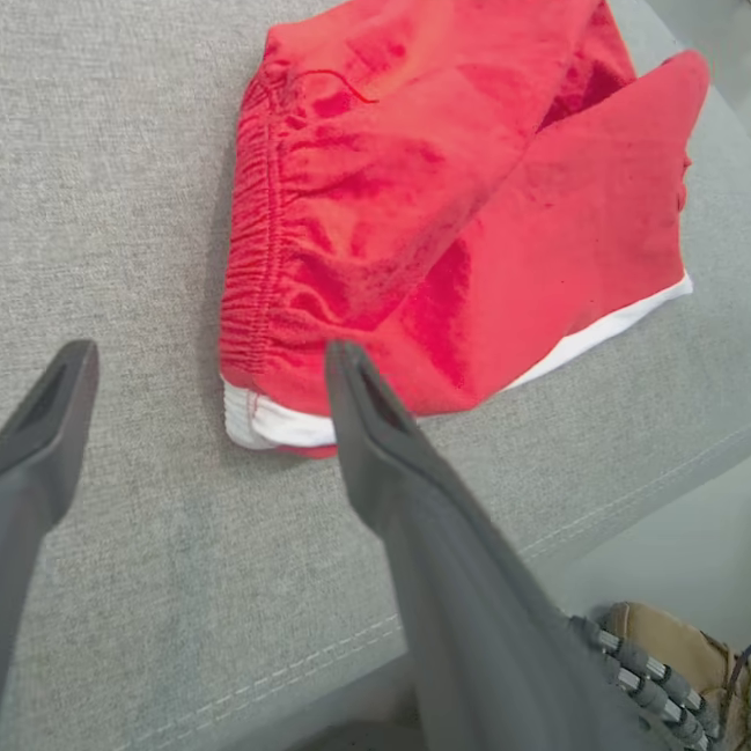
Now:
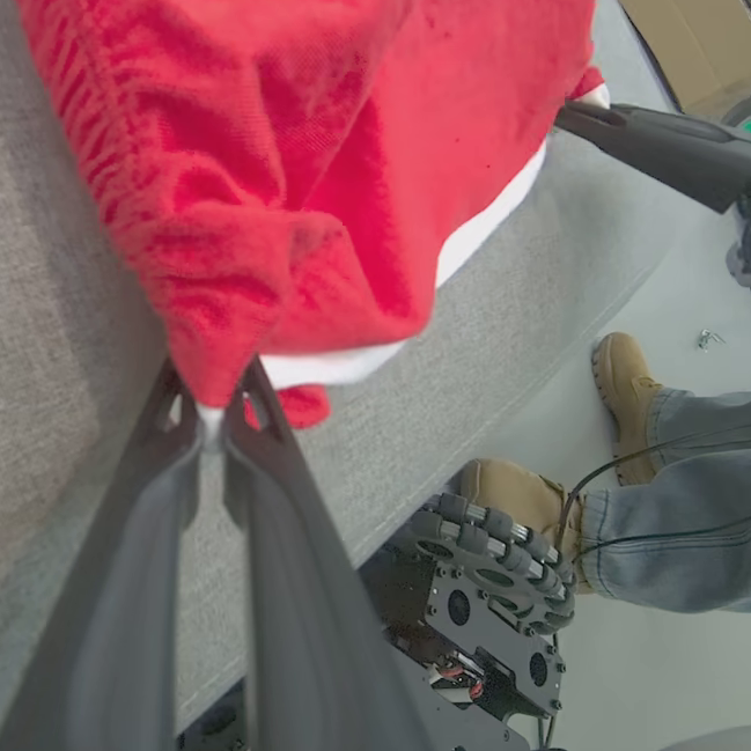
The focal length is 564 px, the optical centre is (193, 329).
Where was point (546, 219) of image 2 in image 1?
[655, 342]
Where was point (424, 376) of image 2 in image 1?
[520, 455]
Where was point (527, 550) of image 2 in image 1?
[666, 690]
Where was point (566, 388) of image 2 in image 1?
[741, 540]
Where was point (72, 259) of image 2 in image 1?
hidden
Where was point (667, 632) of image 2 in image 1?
out of view
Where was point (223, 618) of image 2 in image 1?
[343, 593]
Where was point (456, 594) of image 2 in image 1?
hidden
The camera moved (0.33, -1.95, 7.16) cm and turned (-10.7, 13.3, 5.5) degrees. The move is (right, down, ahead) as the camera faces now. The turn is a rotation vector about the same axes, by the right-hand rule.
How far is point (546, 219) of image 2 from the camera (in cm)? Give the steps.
Match in image 1: (655, 342)
Lens distortion: too large to triangulate
Estimated depth ≈ 25.3 cm
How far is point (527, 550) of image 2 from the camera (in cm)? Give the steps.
Match in image 1: (666, 690)
Lens distortion: too large to triangulate
Estimated depth ≈ 42.3 cm
